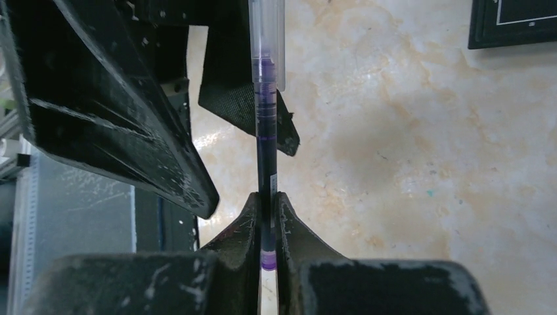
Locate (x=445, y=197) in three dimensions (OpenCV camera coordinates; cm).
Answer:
(12.7, 2.9, 21.5)

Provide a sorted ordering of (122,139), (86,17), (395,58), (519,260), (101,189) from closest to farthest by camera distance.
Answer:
(86,17), (122,139), (519,260), (395,58), (101,189)

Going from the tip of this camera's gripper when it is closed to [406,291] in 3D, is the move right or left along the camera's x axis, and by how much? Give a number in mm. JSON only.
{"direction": "right", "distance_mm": 19}

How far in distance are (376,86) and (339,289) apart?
0.249 m

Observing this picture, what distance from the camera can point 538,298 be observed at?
18.1cm

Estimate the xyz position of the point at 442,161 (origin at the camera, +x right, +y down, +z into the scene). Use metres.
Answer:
(0.127, 0.001, 0.219)

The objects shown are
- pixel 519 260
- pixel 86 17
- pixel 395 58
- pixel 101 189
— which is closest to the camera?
pixel 86 17

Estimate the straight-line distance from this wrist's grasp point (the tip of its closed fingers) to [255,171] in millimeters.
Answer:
166

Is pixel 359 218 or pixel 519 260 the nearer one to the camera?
pixel 519 260

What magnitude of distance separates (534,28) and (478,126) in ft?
0.223

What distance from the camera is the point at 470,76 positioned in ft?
0.706

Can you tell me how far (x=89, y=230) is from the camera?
47.1 cm

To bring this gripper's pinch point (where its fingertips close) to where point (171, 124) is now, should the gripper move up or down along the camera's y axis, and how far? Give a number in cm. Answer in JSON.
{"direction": "up", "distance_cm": 3.3}

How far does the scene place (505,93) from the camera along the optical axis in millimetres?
202

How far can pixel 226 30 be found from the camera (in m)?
0.163

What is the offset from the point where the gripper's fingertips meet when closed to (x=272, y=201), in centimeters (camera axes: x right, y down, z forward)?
(0.1, -0.2, -1.9)

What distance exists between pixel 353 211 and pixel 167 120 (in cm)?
19.3

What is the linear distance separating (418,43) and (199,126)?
26.3 cm

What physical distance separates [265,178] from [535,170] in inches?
7.36

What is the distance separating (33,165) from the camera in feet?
2.060

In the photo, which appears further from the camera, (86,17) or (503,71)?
(503,71)

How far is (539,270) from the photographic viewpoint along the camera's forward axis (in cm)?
18.2

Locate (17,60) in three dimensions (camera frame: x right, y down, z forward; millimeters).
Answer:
(-91, -34, 98)

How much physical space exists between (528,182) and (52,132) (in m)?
0.273

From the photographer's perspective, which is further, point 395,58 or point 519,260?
point 395,58

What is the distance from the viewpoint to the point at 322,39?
0.288 m

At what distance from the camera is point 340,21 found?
0.916ft
